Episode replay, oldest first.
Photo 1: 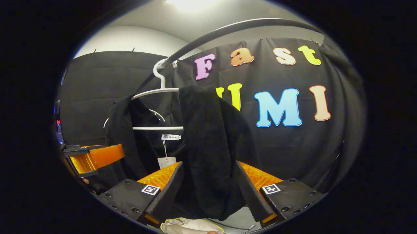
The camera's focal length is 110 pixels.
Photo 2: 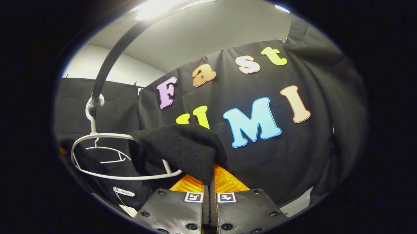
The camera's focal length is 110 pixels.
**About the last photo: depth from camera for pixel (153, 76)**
223.4 cm

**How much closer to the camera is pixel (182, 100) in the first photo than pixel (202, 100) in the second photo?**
57.6 cm

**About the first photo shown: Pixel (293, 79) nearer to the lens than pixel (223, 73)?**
yes

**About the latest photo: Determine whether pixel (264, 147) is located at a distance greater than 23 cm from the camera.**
yes

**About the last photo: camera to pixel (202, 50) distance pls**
187.8 cm

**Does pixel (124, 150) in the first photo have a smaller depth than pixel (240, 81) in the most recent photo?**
yes

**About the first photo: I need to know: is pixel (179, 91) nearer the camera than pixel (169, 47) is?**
yes

